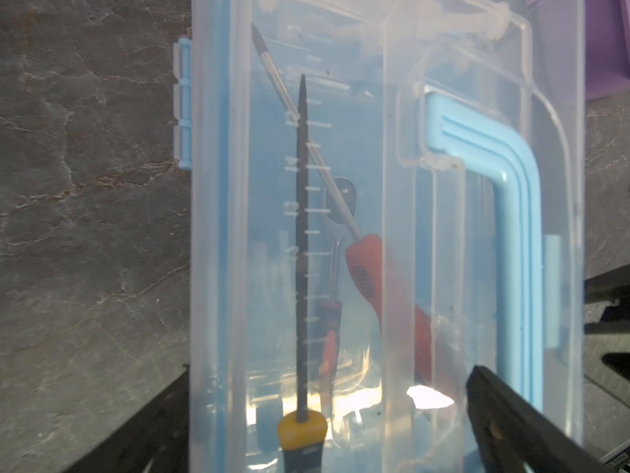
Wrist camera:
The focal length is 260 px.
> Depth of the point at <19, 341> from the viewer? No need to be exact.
15 centimeters
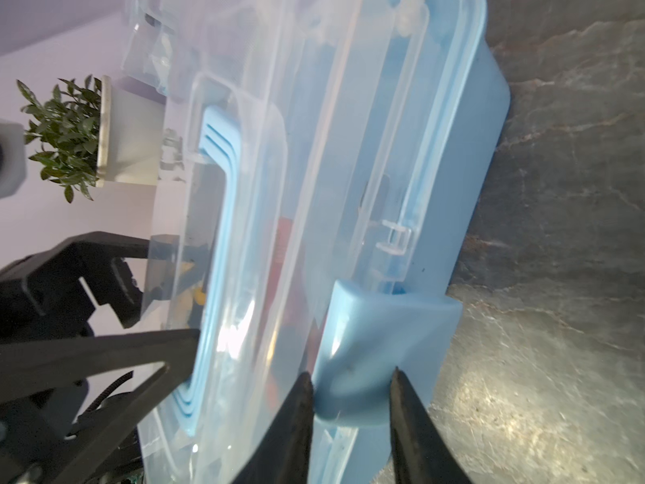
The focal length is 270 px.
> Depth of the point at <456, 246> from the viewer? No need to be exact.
14 centimeters
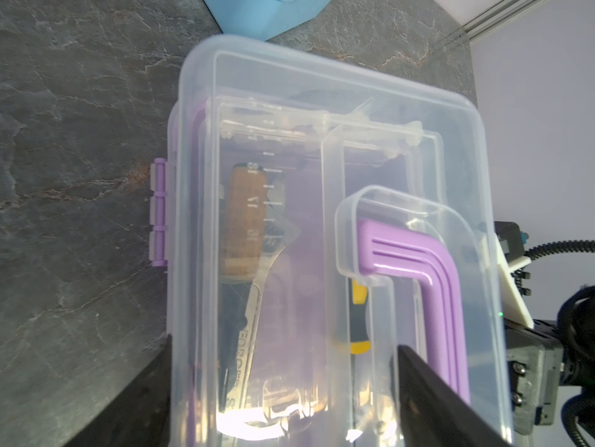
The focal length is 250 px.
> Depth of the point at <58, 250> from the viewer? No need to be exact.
14 centimeters
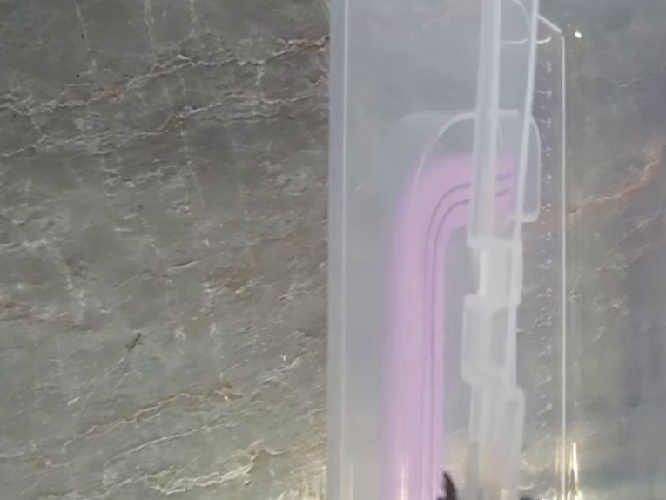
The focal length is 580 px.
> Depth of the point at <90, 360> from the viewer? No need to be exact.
26 centimeters
